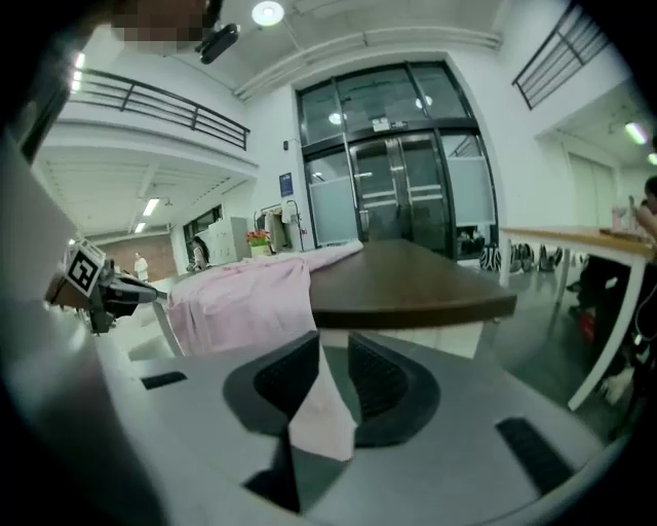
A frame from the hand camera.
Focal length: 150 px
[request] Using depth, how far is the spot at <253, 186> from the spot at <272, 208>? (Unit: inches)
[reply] approximately 38.4 inches
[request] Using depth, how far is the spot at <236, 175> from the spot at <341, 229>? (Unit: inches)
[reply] approximately 95.2 inches
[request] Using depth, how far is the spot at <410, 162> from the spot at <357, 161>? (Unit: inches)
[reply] approximately 36.9 inches
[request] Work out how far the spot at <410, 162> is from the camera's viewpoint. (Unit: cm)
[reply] approximately 227.1 centimetres
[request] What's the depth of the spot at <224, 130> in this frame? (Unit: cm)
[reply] approximately 228.4 centimetres
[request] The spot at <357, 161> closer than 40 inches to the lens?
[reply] no
